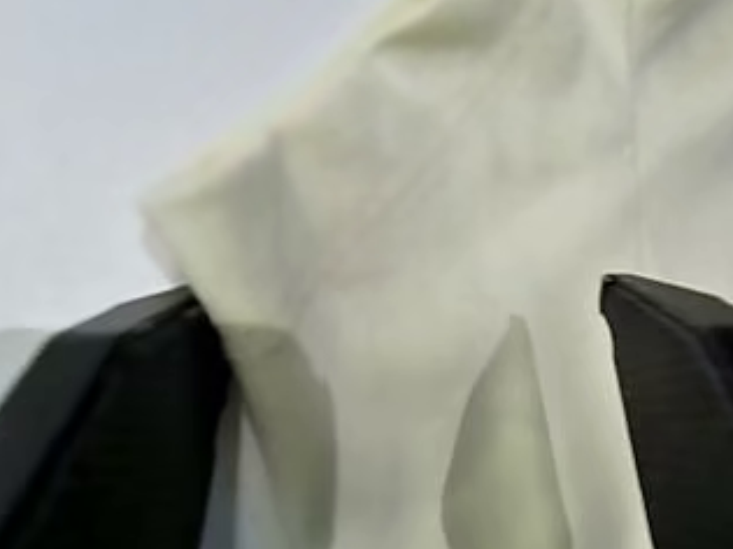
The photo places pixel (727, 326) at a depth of 6.7 cm.
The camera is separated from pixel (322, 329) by 9.9 cm.
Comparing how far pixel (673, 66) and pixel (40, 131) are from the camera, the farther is pixel (673, 66).
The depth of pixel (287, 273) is 9.6 cm.
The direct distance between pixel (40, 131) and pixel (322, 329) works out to 4.3 cm.
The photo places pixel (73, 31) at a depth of 10.1 cm.
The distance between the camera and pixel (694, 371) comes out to 6.6 cm.
